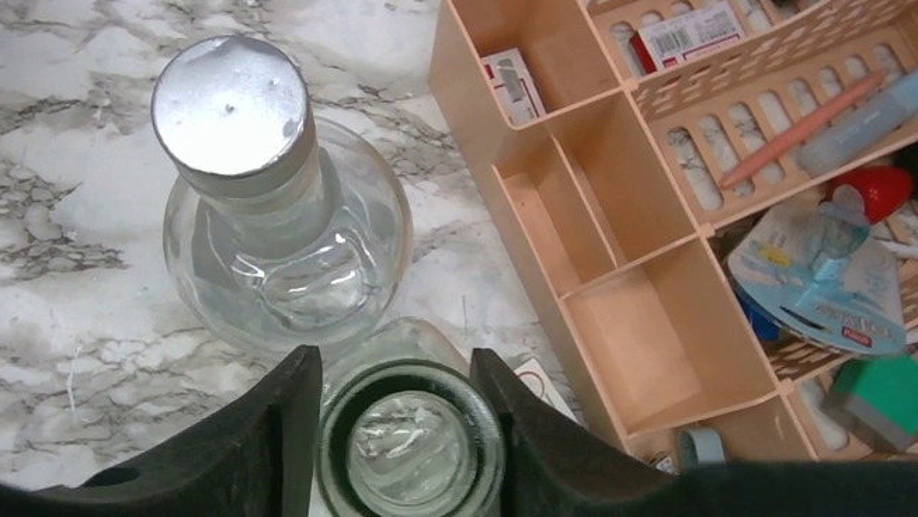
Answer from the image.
Input: Suppose the image is a map with north at the bottom. Is the silver cap @ x=230, y=104 north of the bottle @ x=288, y=210?
Output: no
Input: Suppose another picture is butted against this photo's right edge. Is the bottle @ x=288, y=210 nearer that shared border than the opposite edge?
Output: no
